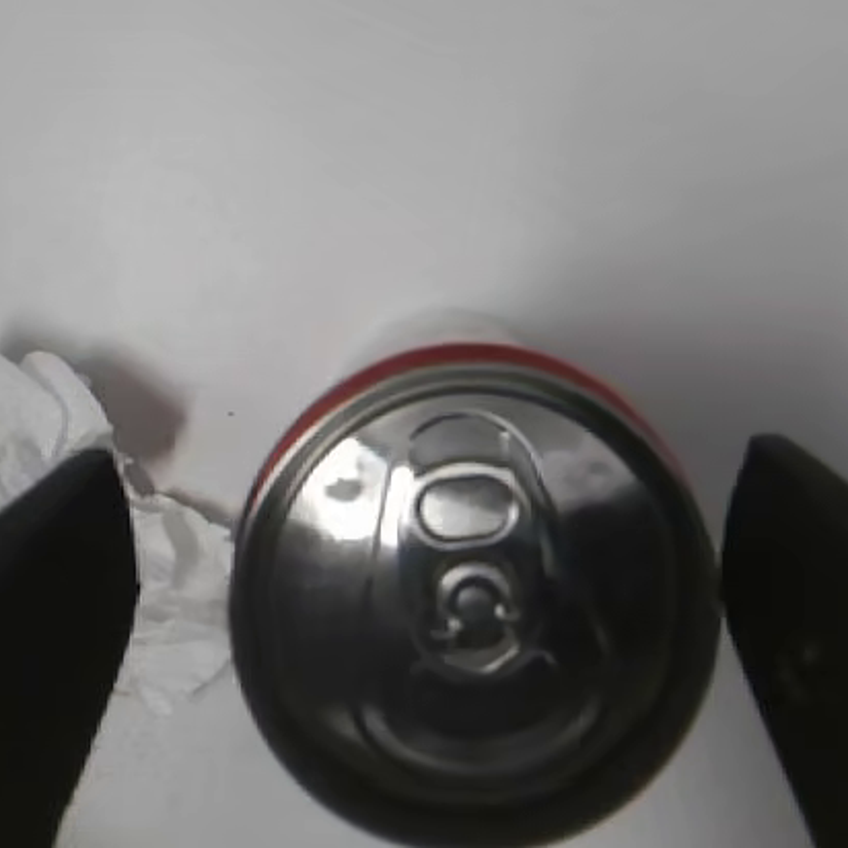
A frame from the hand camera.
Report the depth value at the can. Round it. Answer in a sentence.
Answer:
In this image, the depth of the can is roughly 11 centimetres.
